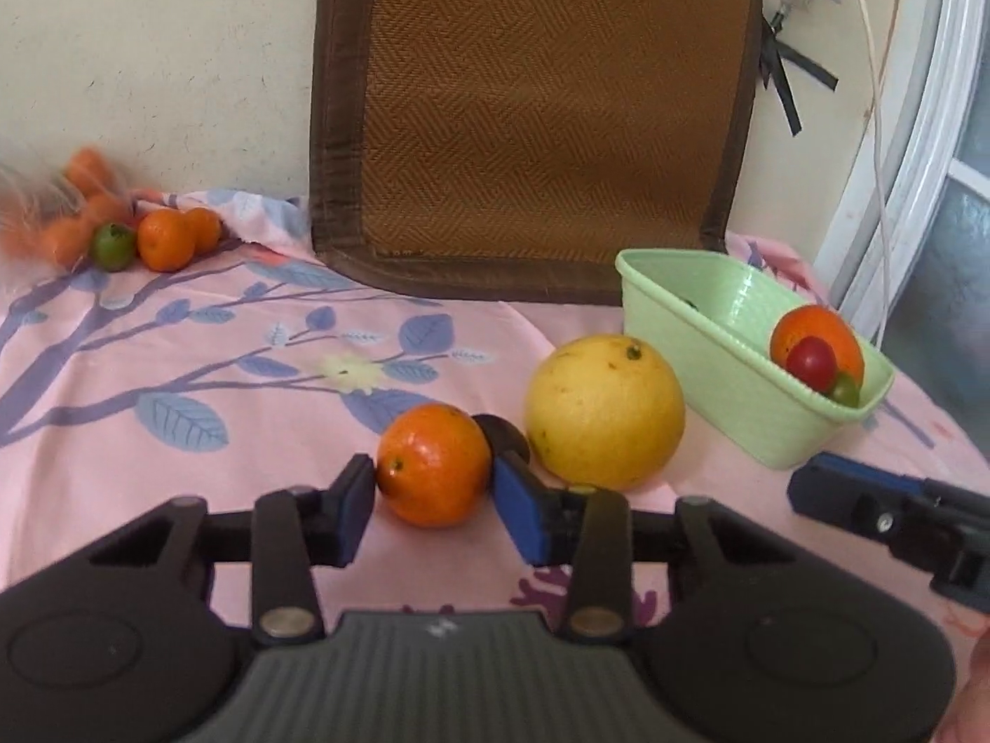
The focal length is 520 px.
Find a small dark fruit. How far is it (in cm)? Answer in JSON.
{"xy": [503, 434], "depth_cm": 18.0}
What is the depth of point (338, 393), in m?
0.216
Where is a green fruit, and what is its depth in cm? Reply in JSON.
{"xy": [113, 248], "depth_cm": 26.1}
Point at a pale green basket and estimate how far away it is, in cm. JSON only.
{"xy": [745, 417], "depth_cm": 23.0}
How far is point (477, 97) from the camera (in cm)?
34.1
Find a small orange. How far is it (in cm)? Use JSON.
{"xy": [433, 466], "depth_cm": 14.4}
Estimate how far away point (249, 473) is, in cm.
16.8
